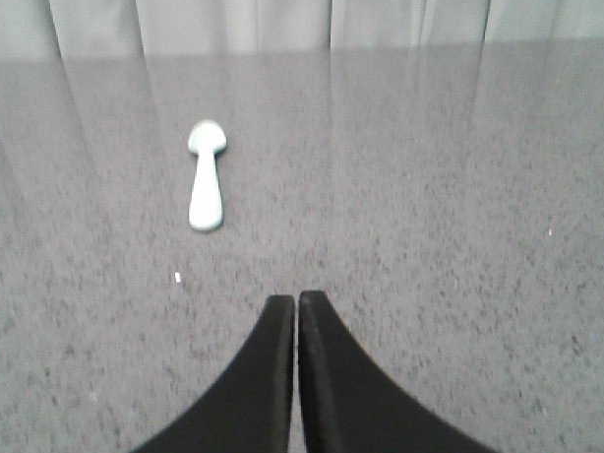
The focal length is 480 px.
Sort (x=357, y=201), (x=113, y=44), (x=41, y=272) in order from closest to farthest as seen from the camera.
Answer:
(x=41, y=272)
(x=357, y=201)
(x=113, y=44)

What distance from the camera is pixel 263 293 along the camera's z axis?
261mm

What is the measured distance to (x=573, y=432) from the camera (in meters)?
0.19

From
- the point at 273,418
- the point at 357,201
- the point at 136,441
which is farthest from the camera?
the point at 357,201

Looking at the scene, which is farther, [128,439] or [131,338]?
[131,338]

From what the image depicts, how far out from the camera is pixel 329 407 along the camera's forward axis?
73 mm

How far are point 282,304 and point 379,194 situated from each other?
0.816ft

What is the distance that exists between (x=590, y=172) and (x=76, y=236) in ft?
1.19

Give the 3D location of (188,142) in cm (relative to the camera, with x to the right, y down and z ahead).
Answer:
(-10.2, -7.6, 43.4)

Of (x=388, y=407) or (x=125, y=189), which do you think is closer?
(x=388, y=407)

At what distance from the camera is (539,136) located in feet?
1.40

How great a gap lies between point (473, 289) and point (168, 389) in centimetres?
15.9

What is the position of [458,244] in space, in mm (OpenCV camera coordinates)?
(93, 11, 295)

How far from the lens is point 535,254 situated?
285mm

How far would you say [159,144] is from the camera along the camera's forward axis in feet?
1.42

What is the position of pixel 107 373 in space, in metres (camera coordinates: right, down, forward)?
(-0.086, 0.065, 0.220)

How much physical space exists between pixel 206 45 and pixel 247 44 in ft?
0.20

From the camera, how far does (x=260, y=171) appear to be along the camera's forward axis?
14.98 inches

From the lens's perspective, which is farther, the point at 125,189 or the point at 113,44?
the point at 113,44

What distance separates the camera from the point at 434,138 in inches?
16.82

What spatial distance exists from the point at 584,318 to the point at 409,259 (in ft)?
0.29

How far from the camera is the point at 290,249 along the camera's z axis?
29.4cm

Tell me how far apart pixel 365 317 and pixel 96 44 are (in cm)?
63.3
